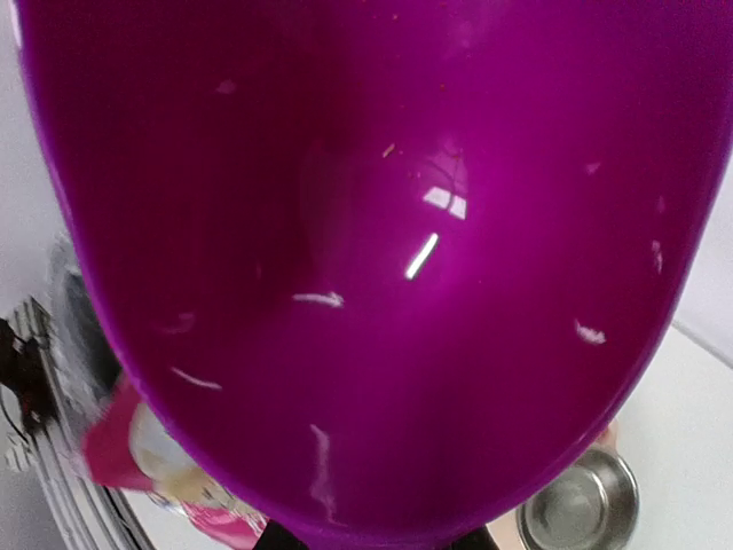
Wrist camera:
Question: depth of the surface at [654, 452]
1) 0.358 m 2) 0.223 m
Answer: 1)

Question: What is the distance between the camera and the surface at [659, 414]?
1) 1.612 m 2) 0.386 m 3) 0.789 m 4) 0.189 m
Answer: 2)

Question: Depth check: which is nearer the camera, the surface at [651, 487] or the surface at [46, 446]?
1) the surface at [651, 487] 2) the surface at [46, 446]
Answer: 1)

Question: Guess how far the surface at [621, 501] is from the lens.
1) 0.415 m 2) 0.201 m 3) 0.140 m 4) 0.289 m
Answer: 4)

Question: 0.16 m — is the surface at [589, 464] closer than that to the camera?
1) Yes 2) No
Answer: 2)

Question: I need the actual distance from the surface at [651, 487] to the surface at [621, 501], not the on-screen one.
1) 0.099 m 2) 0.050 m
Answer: 1)

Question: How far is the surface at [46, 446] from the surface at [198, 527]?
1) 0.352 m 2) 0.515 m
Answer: 1)

